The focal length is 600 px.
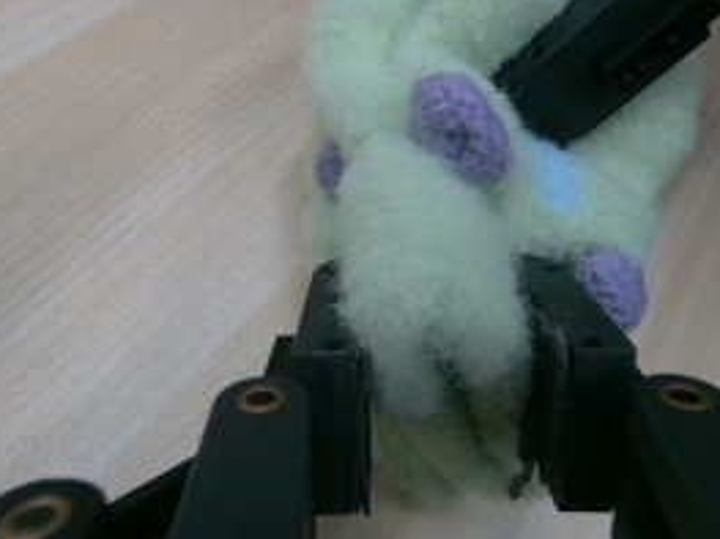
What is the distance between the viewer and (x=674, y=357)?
0.447 ft

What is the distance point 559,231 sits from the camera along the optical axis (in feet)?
0.304

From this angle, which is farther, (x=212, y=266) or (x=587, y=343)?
(x=212, y=266)

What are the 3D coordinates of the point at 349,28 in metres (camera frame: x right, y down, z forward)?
(-0.002, -0.039, 0.096)

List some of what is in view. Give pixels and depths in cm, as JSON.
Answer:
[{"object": "fluff", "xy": [425, 220], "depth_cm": 7.3}]

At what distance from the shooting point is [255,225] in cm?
13.2

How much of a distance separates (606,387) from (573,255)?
0.093 feet

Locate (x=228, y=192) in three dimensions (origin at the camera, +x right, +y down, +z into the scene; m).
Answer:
(-0.029, -0.017, 0.134)

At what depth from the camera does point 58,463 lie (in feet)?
0.344

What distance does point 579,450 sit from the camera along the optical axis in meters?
0.072

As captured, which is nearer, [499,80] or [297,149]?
[499,80]

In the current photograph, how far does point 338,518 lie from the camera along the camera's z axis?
108mm

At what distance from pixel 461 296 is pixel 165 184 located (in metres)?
0.084

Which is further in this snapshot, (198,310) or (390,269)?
(198,310)

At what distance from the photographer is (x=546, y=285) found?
0.083m

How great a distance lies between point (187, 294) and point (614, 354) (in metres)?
0.084

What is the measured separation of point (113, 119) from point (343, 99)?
7.1 cm

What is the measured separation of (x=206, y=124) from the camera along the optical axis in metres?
0.141
